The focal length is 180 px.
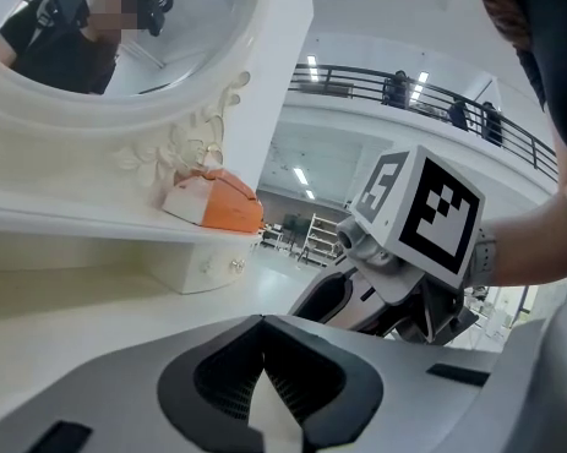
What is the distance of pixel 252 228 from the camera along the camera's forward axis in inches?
12.74

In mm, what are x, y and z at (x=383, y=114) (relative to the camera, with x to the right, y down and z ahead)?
(1421, -1536, 2220)

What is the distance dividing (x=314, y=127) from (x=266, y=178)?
1965 millimetres

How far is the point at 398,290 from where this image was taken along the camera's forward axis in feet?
0.321

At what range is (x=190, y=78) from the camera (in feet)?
0.749

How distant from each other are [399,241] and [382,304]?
4.1cm

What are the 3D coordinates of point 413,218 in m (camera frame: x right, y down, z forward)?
(0.070, -0.004, 0.091)

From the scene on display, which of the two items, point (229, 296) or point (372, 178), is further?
point (229, 296)

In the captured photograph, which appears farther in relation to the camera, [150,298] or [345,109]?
[345,109]

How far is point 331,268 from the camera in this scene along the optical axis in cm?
18.6

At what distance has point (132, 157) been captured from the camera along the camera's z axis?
0.187 metres

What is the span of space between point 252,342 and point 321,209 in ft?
13.801

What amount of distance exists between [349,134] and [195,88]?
9.212 feet

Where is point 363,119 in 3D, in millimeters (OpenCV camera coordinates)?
(1167, -1522, 2376)

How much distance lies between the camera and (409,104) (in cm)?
222.8

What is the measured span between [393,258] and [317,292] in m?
0.082

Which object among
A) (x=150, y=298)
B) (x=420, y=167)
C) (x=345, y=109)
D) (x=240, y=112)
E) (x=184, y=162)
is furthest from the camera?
(x=345, y=109)

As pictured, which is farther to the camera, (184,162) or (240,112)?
(240,112)

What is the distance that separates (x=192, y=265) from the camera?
0.209 meters

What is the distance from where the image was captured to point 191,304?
198mm

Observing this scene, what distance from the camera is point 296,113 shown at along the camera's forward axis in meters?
2.663

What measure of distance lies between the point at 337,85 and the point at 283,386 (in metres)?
3.655

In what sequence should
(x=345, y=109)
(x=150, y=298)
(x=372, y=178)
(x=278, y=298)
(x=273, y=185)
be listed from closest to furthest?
(x=372, y=178) < (x=150, y=298) < (x=278, y=298) < (x=345, y=109) < (x=273, y=185)
